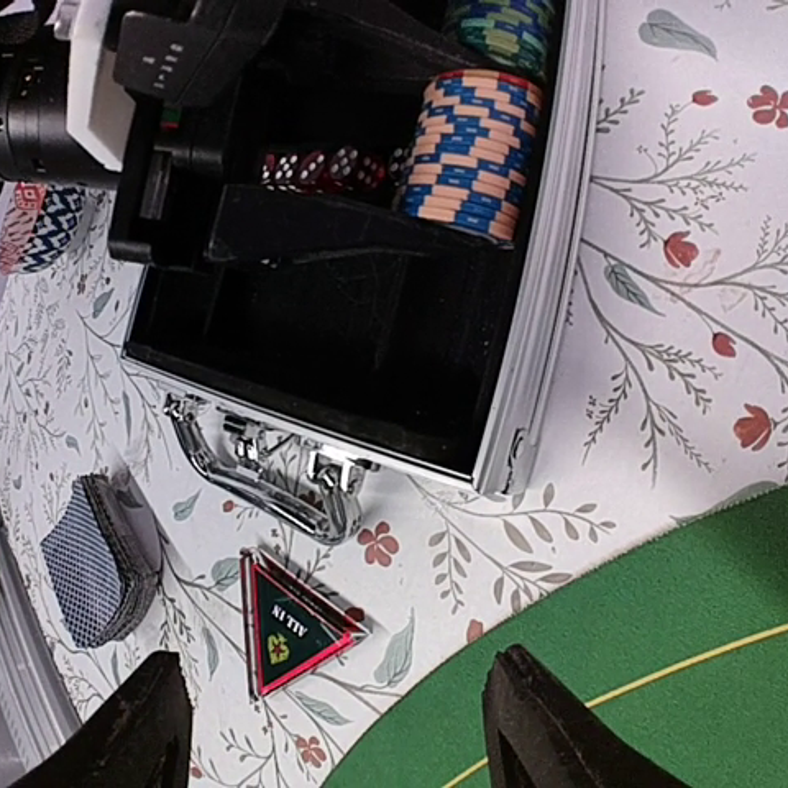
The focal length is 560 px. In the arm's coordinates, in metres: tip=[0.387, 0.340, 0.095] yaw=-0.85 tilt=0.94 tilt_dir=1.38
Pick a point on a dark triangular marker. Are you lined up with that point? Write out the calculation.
Dark triangular marker: at (296, 627)
Going straight down, the gripper lands at: (514, 609)
Offset right in the image ≈ -0.088 m
Offset up in the image ≈ -0.011 m
Image right, in the arm's axes = (cos(yaw), sin(yaw)) = (cos(-0.85), sin(-0.85)) = (0.660, -0.751)
Image up, in the arm's axes = (-sin(yaw), cos(yaw)) = (0.751, 0.660)
Move = offset right × image right + offset up × image up = -0.088 × (0.660, -0.751) + (-0.011) × (0.751, 0.660) = (-0.066, 0.059) m
Goal = tip + move = (0.387, 0.340) + (-0.066, 0.059) = (0.321, 0.399) m
Length of the move = √((-0.066)² + 0.059²) = 0.089 m
Lined up (within 0.02 m)? 0.089 ≥ 0.02, so no
